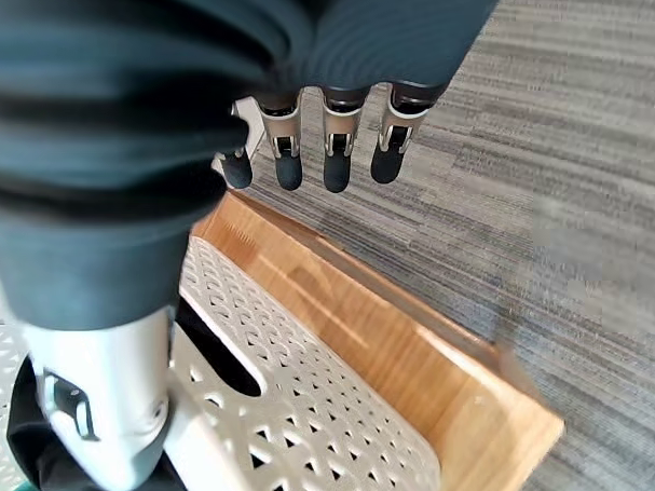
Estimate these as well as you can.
(1) Give me the range from the camera to the surface at (424, 282).
Solution: 54.9 centimetres.
(2) Is it the case that the surface at (30, 206) is closer to the camera than the surface at (127, 379)? (Y/N)
Solution: Y.
(3) how far away is the surface at (21, 175) from the camera in this shot
Solution: 4.1 centimetres.
(4) Give me the depth of the surface at (118, 148).
Solution: 4.3 centimetres.
(5) How far away from the viewer does the surface at (407, 89) sit?
Solution: 10.2 centimetres.
